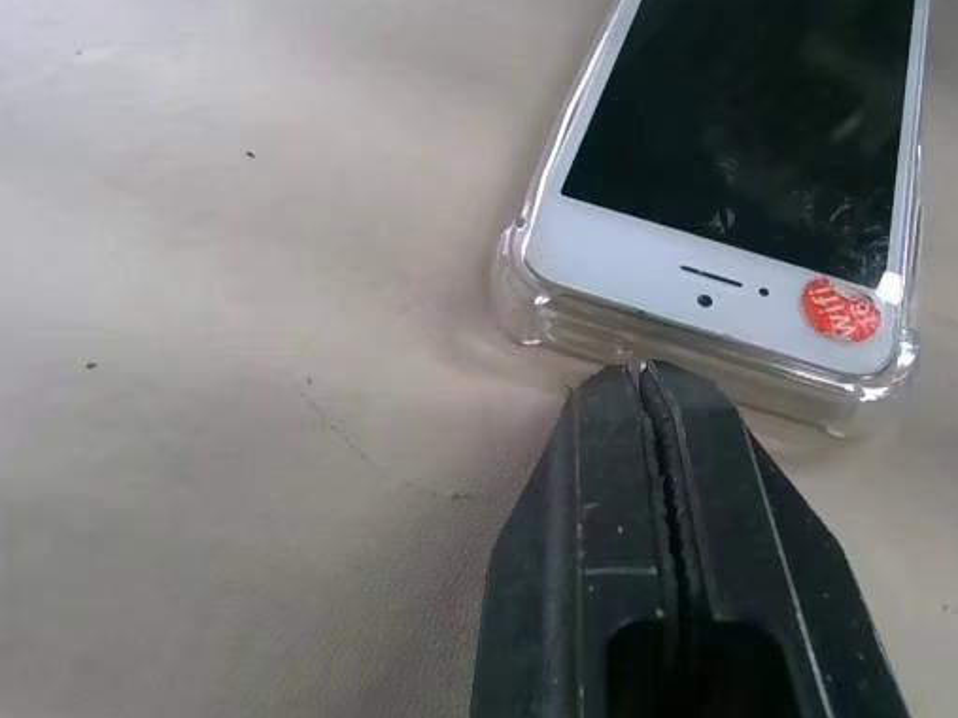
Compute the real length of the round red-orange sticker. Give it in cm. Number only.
1.1

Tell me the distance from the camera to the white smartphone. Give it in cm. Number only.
12.0

